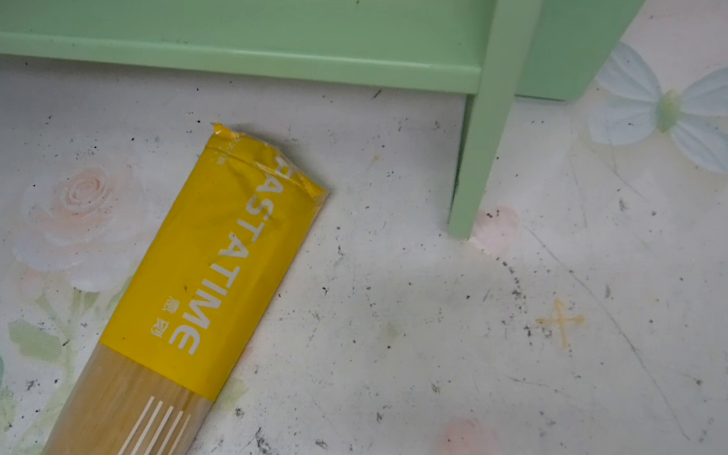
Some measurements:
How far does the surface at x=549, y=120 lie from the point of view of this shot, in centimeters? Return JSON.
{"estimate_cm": 30.7}

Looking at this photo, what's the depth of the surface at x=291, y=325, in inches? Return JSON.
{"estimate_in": 10.0}

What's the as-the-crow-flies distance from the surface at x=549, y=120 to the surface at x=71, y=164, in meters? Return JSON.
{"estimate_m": 0.342}

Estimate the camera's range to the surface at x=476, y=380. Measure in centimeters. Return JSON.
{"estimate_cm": 23.4}

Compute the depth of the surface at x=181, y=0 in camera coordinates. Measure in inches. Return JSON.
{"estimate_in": 7.4}

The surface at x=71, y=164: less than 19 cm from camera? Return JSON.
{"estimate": false}

